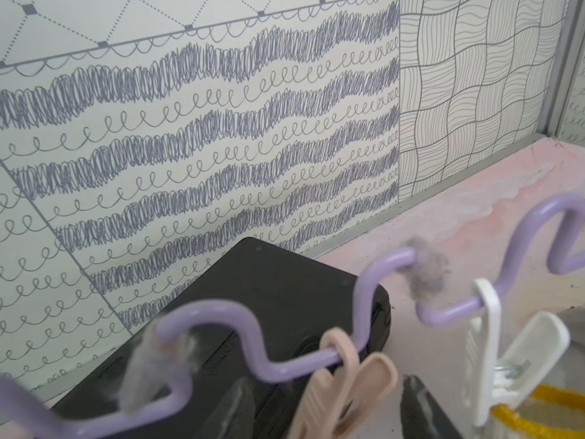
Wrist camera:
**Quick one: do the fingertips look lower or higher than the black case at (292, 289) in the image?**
In the image, the fingertips appear lower than the black case at (292, 289).

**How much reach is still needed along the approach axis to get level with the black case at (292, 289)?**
16.5 centimeters in the pointing direction.

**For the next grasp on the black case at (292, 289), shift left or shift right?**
I'm going with left.

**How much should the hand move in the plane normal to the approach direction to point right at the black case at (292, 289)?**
It's 3.2 centimeters to the left and 9.2 centimeters down.

